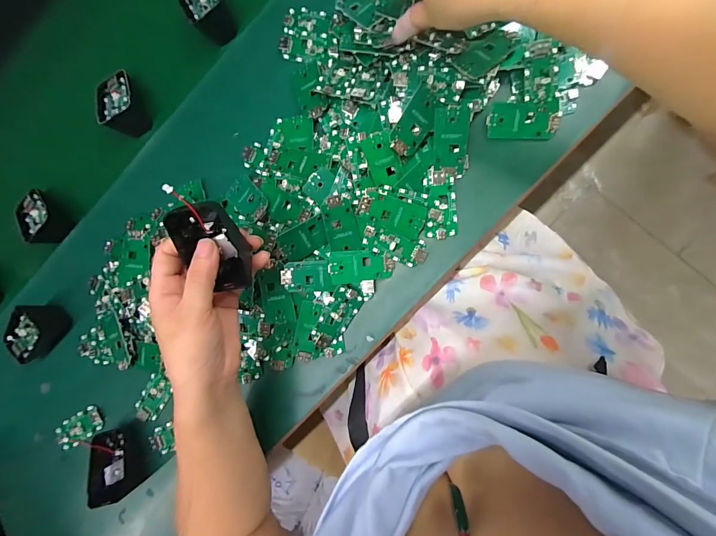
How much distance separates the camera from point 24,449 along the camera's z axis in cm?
41.9

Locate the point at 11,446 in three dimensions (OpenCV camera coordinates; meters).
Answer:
(-0.418, 0.215, 0.420)

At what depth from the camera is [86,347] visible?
0.399m

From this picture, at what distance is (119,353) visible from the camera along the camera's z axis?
0.381 m

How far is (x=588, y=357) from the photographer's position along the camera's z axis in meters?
0.335

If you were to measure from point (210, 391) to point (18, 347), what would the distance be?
0.306 metres

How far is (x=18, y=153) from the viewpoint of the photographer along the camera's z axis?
0.879 metres

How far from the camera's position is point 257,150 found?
14.91 inches

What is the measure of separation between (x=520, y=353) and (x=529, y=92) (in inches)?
9.76

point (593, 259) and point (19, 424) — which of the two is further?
point (593, 259)

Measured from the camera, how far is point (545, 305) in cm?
39.4

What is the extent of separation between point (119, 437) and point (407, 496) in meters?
0.327

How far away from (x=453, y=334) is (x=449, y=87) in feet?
0.795

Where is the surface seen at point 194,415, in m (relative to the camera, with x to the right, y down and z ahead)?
(-0.121, 0.109, 0.258)

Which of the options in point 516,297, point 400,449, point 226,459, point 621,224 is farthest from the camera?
point 621,224

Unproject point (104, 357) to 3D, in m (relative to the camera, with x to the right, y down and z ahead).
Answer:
(-0.288, 0.102, 0.396)

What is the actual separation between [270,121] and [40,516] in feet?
1.745

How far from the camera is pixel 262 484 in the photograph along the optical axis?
1.078ft

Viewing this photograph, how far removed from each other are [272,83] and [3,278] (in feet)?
1.437

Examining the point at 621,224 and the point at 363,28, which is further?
the point at 621,224

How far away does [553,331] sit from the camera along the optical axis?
1.184 feet

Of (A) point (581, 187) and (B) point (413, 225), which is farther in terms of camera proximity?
(A) point (581, 187)

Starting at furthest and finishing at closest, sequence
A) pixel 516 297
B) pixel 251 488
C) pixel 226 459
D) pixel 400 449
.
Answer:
pixel 516 297, pixel 251 488, pixel 226 459, pixel 400 449
